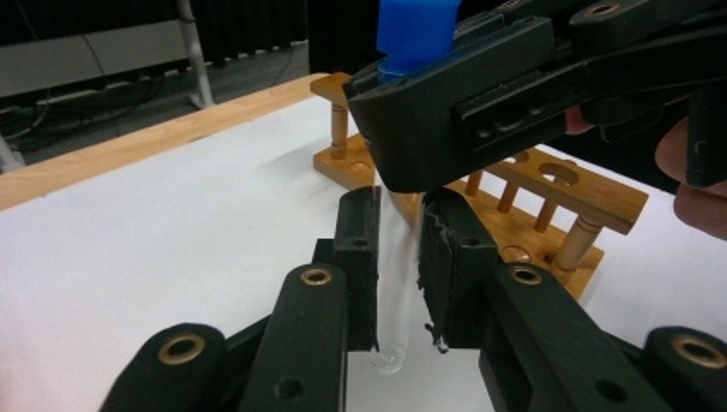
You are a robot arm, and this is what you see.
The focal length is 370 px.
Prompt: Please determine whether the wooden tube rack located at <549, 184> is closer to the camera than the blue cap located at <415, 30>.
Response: no

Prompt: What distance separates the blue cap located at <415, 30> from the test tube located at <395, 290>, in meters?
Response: About 0.058 m, straight-line.

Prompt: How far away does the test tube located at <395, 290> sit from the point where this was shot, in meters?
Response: Depth: 0.091 m.

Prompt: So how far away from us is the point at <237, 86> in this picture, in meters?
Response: The point at <237, 86> sits about 1.976 m away.

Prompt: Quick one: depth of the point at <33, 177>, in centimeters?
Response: About 35.7 cm from the camera.

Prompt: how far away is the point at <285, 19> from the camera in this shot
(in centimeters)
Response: Maybe 234.9 cm.

